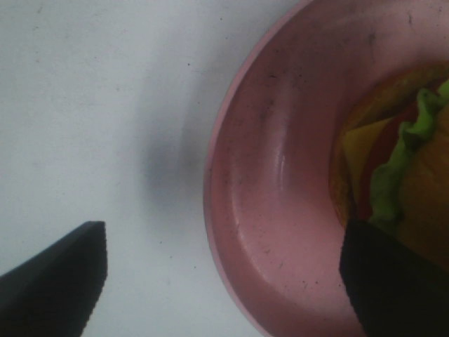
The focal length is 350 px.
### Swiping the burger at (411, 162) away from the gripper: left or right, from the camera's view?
right

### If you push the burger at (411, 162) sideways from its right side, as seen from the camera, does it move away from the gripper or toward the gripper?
toward the gripper

